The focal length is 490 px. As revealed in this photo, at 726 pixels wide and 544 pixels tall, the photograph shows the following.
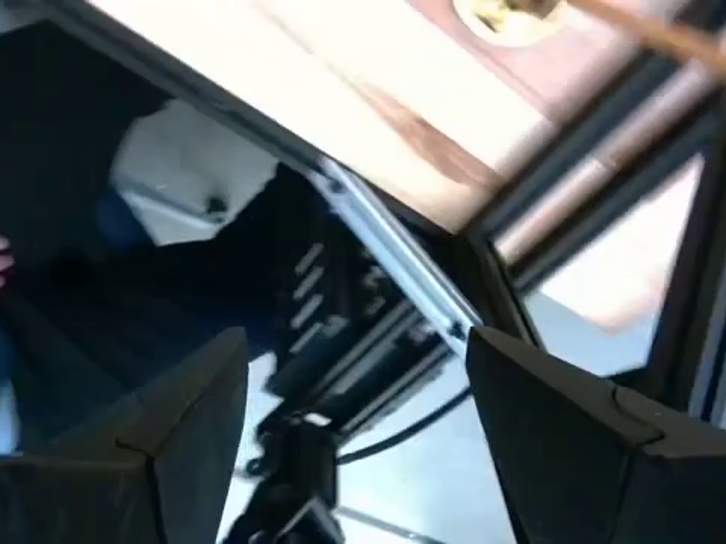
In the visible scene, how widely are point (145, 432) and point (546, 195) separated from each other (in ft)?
1.308

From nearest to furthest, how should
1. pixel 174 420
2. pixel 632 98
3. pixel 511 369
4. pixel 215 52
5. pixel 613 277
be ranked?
pixel 174 420
pixel 511 369
pixel 215 52
pixel 632 98
pixel 613 277

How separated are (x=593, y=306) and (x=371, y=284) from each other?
228 mm

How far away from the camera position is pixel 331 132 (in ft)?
1.214

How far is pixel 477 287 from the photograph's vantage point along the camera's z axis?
406 mm

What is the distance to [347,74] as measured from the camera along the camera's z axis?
34.4cm

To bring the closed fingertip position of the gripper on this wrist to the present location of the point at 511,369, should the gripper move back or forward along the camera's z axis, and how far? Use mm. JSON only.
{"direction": "back", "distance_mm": 20}

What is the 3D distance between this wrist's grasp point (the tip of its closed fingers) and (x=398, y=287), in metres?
0.340

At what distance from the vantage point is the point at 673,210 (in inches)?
17.17

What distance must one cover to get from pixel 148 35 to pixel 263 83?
0.079 m

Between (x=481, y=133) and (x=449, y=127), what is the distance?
2.6 centimetres

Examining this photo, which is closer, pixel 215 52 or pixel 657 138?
pixel 215 52

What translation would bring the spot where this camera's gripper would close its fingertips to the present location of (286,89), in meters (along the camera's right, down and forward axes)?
(-0.056, -0.147, 0.235)

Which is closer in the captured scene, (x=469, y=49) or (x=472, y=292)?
(x=469, y=49)

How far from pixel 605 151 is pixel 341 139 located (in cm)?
20.7

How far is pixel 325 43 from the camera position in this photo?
32.9 cm

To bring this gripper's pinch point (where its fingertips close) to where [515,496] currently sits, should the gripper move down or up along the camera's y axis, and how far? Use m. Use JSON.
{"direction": "down", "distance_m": 0.022}

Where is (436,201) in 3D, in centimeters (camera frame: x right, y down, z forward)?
(6.1, -5.9, 42.3)

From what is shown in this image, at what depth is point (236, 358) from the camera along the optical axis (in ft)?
0.294

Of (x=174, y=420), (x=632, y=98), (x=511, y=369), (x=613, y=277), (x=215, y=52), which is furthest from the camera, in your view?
(x=613, y=277)

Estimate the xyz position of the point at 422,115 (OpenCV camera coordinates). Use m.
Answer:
(0.044, -0.116, 0.371)

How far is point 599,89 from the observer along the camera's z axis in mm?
373

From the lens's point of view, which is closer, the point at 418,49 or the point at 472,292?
the point at 418,49

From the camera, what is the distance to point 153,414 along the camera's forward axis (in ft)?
0.213

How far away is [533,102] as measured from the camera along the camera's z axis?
37.3 centimetres

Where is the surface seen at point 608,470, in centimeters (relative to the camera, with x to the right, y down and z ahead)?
(3.2, 2.6, 6.7)
